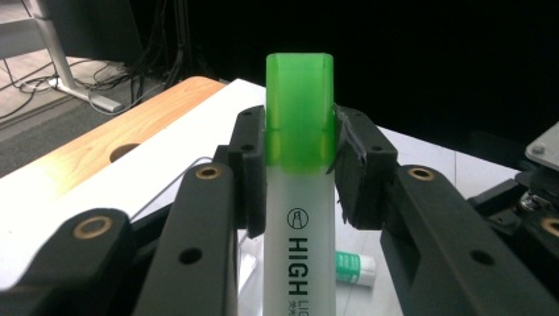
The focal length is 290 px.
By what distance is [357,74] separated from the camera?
1.03 metres

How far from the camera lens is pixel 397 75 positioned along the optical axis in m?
0.98

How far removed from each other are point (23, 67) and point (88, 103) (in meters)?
0.59

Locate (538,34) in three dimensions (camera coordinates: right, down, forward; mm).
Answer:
(702, -335, 773)

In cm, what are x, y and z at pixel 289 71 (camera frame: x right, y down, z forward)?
(0.3, -2.7, 9.0)

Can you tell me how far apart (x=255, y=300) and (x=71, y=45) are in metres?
1.89

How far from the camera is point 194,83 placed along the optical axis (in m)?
0.56

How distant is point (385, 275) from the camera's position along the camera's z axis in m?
0.27

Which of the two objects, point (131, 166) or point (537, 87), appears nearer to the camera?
point (131, 166)

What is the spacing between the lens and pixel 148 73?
1.68m

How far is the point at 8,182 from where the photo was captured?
1.064 ft

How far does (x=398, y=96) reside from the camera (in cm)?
101.4

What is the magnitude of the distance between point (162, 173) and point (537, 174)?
348 millimetres

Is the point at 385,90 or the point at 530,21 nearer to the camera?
the point at 530,21

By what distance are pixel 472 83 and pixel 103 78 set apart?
6.045 ft

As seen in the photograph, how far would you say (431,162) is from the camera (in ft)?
1.37

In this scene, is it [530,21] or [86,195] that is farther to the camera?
[530,21]

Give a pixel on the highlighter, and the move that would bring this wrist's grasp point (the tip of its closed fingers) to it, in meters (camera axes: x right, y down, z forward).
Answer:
(299, 198), offset (0.001, 0.017, -0.022)
